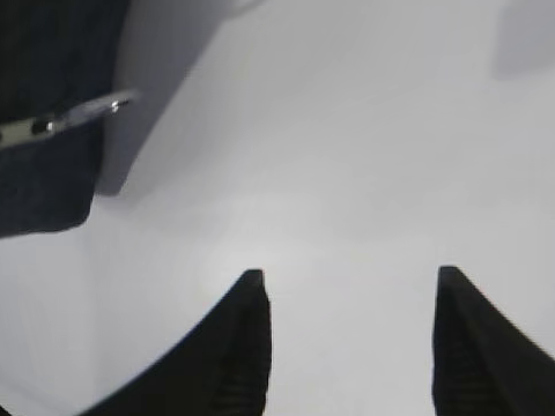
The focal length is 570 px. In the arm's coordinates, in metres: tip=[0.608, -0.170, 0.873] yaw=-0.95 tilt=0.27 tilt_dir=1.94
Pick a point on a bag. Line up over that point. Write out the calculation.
Bag: at (44, 59)
Where the gripper would land: (406, 177)
Gap right in the image ~ -0.105 m
Gap up in the image ~ 0.042 m
Image right, in the arm's axes = (cos(yaw), sin(yaw)) = (cos(-0.95), sin(-0.95)) = (0.582, -0.813)
Image up, in the arm's axes = (-sin(yaw), cos(yaw)) = (0.813, 0.582)
Move = gap right * image right + gap up * image up = -0.105 * (0.582, -0.813) + 0.042 * (0.813, 0.582) = (-0.027, 0.110) m
New position = tip + move = (0.608, -0.170) + (-0.027, 0.110) = (0.581, -0.060) m
Length of the move = sqrt((-0.027)**2 + 0.110**2) = 0.113 m
Lined up before the move (within 0.02 m)? 0.113 >= 0.02, so no
